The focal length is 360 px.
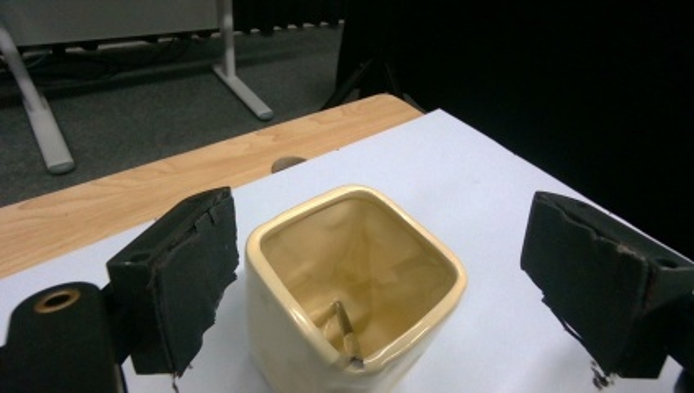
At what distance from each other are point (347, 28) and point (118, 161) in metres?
0.96

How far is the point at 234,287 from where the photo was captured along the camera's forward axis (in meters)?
0.26

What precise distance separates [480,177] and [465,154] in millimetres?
42

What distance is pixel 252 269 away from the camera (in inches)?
5.92

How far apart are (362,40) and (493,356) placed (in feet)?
4.39

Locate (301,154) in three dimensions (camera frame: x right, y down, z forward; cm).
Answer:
(-5.3, -5.0, 42.1)

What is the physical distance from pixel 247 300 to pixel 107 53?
2063mm

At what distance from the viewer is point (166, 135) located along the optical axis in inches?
53.40

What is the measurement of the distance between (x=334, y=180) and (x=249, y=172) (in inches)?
3.74

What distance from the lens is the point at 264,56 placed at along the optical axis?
6.465ft

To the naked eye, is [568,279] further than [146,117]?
No

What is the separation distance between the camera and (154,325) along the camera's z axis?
0.06 meters

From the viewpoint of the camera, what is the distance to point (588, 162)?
0.83 m

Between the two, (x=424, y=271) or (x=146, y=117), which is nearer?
(x=424, y=271)

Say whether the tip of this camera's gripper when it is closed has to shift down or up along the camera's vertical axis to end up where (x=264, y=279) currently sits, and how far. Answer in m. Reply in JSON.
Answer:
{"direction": "down", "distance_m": 0.026}

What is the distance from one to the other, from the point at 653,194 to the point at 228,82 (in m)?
1.58

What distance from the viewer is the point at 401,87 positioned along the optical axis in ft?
4.69

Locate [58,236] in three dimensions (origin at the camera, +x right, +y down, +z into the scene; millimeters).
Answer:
(-238, 33, 290)

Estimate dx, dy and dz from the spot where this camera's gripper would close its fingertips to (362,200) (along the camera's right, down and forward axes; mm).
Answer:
(-1, -5, 84)

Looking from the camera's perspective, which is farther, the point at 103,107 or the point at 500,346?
the point at 103,107

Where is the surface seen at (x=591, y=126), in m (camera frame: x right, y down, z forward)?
(0.562, -0.161, 0.810)

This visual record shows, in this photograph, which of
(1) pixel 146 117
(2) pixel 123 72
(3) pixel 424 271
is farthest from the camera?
(2) pixel 123 72

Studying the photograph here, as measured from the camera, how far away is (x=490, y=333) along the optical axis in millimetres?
269

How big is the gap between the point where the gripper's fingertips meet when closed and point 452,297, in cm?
6.5

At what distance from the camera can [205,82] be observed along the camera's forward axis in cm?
168.3

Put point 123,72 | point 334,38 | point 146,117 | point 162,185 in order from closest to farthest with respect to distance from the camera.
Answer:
point 162,185 → point 146,117 → point 123,72 → point 334,38

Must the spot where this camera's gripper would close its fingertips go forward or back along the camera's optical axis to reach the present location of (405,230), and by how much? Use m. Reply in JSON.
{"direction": "forward", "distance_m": 0.073}
